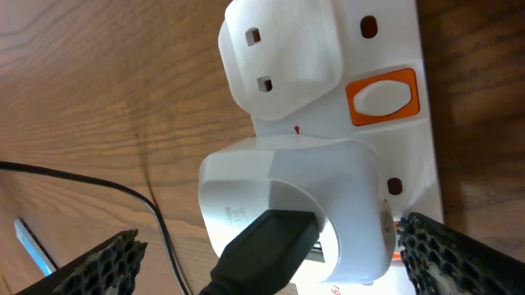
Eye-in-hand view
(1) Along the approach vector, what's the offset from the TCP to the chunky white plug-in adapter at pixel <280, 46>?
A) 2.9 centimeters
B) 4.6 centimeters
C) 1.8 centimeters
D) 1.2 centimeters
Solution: A
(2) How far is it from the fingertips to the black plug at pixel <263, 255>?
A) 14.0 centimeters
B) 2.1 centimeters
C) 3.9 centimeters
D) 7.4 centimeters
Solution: C
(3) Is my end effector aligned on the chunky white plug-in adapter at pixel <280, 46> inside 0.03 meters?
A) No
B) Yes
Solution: A
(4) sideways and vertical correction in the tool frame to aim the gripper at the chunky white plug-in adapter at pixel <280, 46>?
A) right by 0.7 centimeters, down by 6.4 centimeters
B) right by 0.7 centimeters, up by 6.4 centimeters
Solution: B
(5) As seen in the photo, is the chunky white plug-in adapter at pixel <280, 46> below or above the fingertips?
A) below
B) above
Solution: B
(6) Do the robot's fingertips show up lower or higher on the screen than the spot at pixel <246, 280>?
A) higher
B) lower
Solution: A
